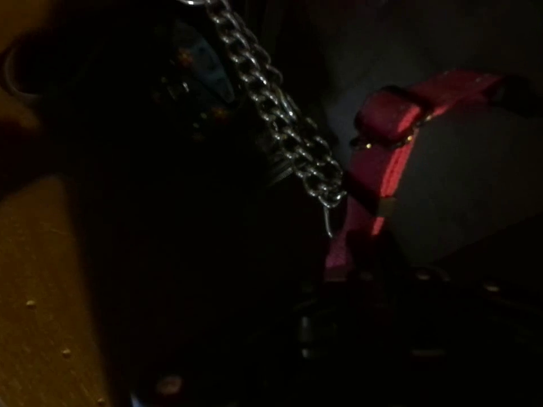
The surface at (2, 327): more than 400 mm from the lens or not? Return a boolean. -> False
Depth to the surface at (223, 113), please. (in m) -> 0.358 m
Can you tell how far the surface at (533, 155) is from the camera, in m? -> 0.413 m
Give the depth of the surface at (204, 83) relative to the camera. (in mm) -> 350 mm
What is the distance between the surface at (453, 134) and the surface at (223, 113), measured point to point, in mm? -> 249 mm
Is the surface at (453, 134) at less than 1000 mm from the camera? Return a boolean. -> True
